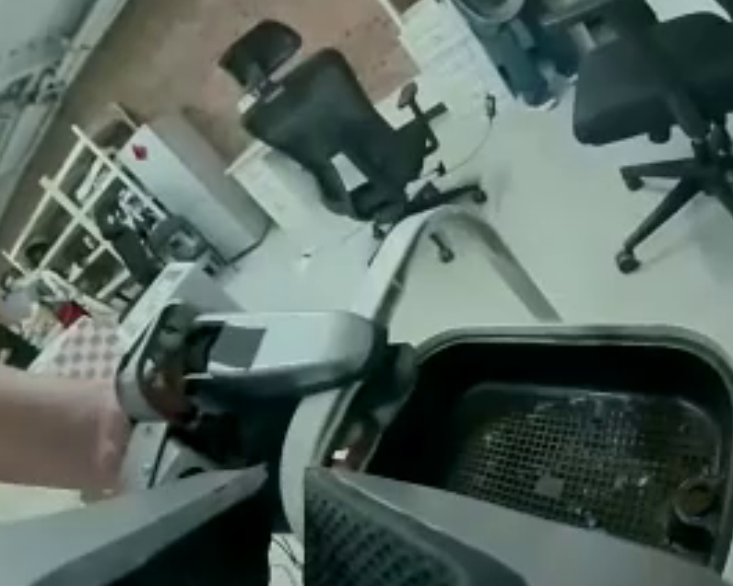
How far back is the spot at (x=95, y=95) relative to the spot at (x=294, y=388), as seen by the camera?
=> 326 centimeters
Checking: how far is the spot at (x=92, y=103) from my camera right now?
=> 350 centimeters
Report the point-to-point distance between the spot at (x=294, y=388) and the spot at (x=167, y=203).
=> 391 centimeters
Along the viewing direction, how far away is the spot at (x=172, y=205)?
=> 354 centimeters
Depth of the spot at (x=167, y=203) from the viewer?
=> 353 centimeters
Estimate the camera's range to the spot at (x=142, y=103).
=> 346 centimeters
